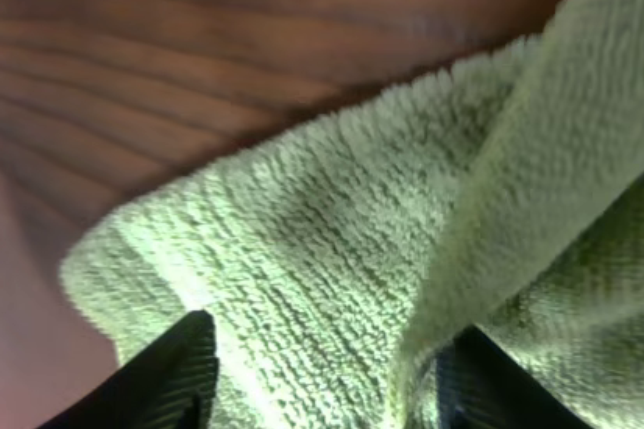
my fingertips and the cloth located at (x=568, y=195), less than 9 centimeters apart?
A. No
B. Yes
B.
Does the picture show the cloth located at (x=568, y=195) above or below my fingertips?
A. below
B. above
B.
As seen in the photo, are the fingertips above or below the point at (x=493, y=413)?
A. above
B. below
A.
